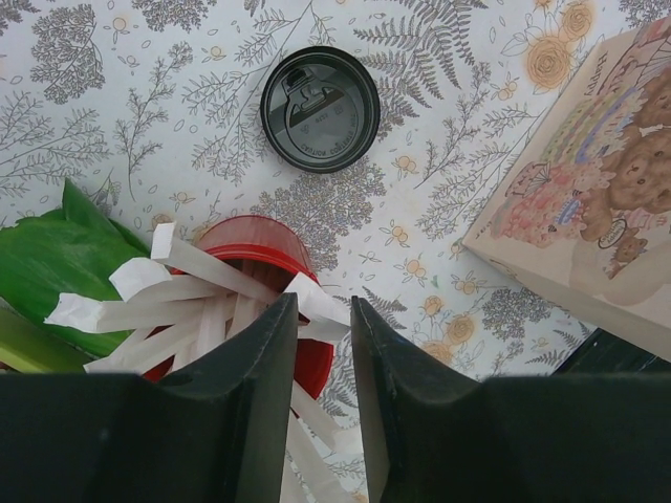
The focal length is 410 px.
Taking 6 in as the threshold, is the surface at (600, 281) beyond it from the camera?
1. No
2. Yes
2.
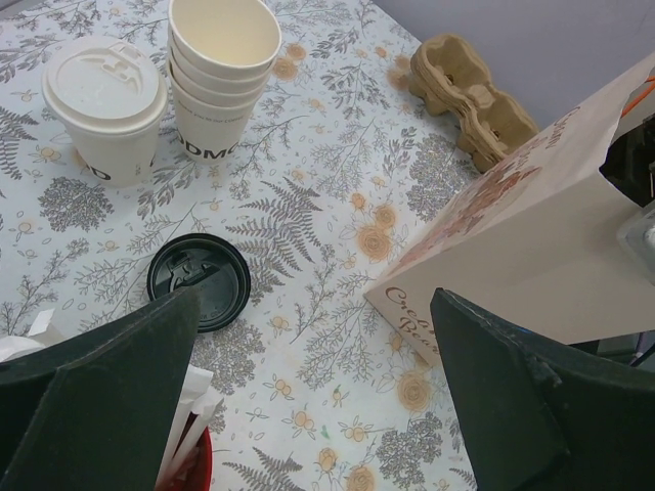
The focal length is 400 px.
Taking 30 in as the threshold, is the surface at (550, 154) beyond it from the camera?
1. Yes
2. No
2.
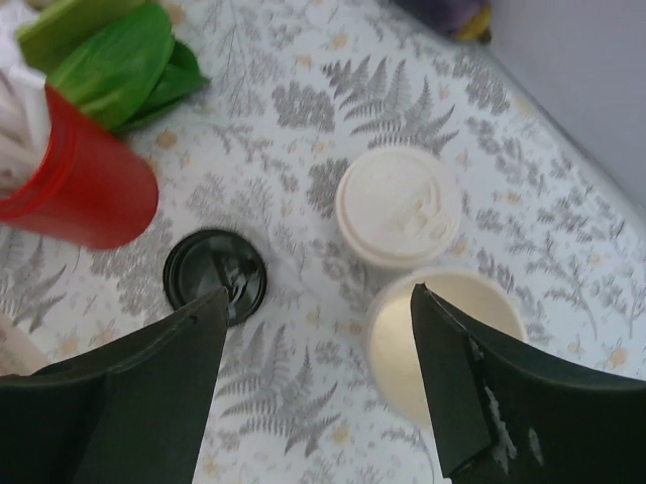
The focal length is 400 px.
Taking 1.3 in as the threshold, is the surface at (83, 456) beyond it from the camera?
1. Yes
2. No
1.
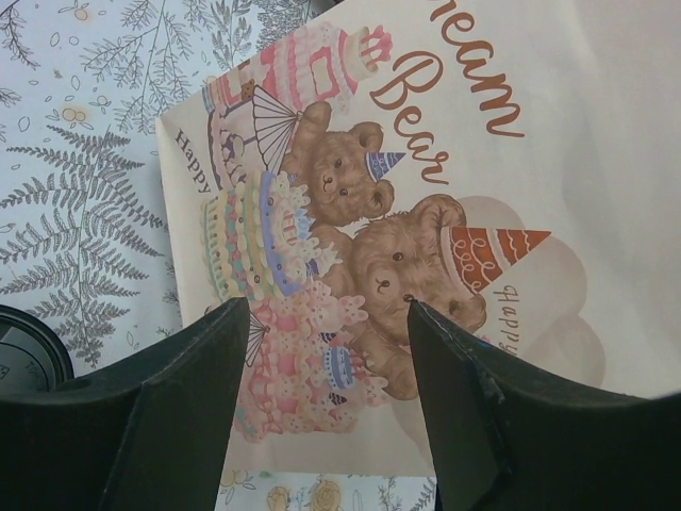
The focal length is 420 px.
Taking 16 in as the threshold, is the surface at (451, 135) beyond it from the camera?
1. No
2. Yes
1.
